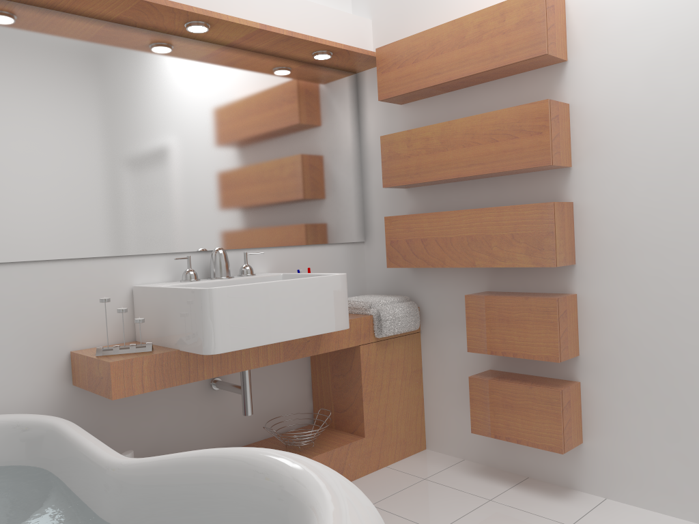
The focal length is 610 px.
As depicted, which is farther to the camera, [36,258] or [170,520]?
[36,258]

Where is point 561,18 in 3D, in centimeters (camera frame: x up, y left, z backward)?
(93, -81, -232)

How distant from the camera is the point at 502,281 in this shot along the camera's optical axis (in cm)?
262

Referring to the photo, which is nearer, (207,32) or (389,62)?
(207,32)

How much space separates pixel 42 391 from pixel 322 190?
60.1 inches

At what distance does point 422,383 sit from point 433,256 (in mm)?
694

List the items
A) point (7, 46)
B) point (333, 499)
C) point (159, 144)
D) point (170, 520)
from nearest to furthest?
point (333, 499) < point (170, 520) < point (7, 46) < point (159, 144)

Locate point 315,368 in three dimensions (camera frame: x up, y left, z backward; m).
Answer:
(-0.52, 0.17, -2.93)

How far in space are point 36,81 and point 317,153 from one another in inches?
50.7

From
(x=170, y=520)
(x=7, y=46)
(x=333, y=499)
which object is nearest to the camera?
(x=333, y=499)

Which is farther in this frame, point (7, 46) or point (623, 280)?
point (623, 280)

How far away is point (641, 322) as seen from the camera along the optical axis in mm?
2212

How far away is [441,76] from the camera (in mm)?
2586

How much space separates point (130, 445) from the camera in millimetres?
2333

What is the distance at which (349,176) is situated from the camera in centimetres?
314

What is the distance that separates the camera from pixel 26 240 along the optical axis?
2.08 meters

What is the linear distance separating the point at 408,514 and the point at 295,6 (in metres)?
2.21

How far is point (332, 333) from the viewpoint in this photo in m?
2.58

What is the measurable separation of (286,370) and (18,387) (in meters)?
1.15

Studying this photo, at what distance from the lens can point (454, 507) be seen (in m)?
2.34

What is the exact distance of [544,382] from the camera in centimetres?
242

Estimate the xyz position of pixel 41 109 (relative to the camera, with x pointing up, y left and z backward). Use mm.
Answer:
(534, 1076, -2119)

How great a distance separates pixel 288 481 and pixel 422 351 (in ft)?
6.41
